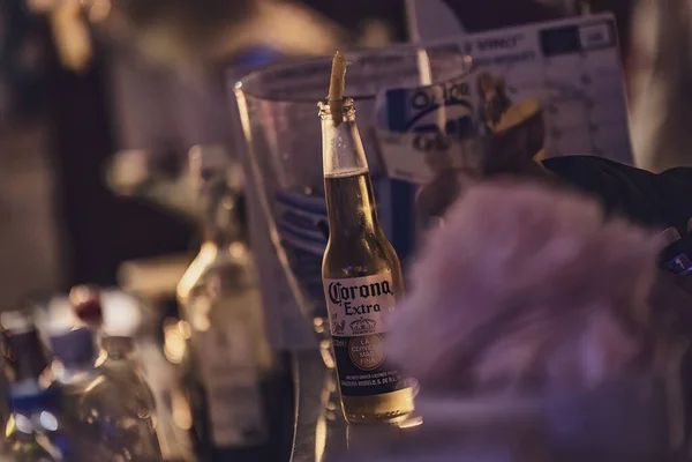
distance camera the corona extra beer bottle near column 358, row 272
No need to be exact. Reply in plain English. Answer: I'd estimate 0.98 metres.
How far away from the viewer does the bottle cap near column 74, row 347 sit? No need to be exact. Reply in plain English. Answer: 1.25 metres or so.
From the camera's viewpoint, is pixel column 458, row 162 closer in than pixel column 636, row 351? Answer: no
Estimate how far from the lens pixel column 488, row 6 is. No need to be exact. Reply in plain English. Answer: Somewhere near 1.27 metres.
distance camera pixel column 295, row 321
No need to be exact. Reply in plain English. Answer: 1.31 metres, roughly.
